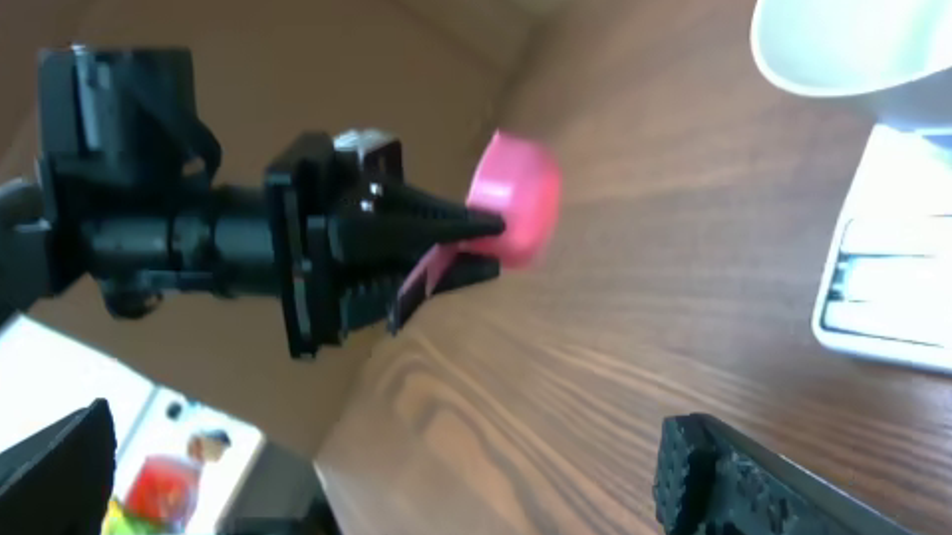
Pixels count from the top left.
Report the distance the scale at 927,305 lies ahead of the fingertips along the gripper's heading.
approx. 147 mm
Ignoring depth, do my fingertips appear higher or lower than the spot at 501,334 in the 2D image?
lower
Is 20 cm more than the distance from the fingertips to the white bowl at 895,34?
no
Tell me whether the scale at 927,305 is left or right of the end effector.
right
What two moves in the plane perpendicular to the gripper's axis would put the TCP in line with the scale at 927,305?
right 213 mm, down 72 mm
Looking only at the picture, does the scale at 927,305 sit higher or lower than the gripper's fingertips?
higher
